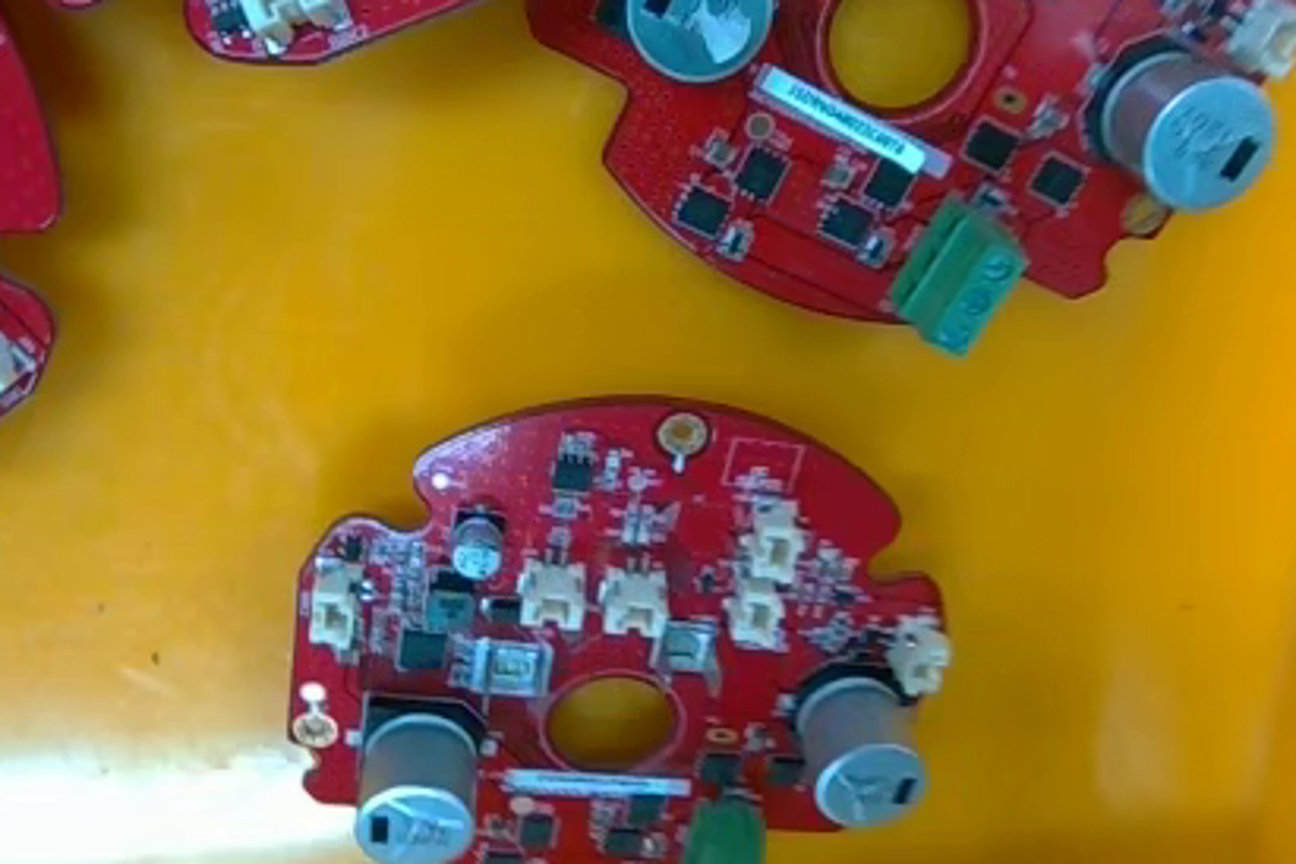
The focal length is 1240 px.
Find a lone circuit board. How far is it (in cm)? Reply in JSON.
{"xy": [607, 657], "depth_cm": 17.6}
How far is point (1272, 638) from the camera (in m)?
0.207
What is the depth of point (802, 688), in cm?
18.3
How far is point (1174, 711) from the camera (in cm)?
20.9
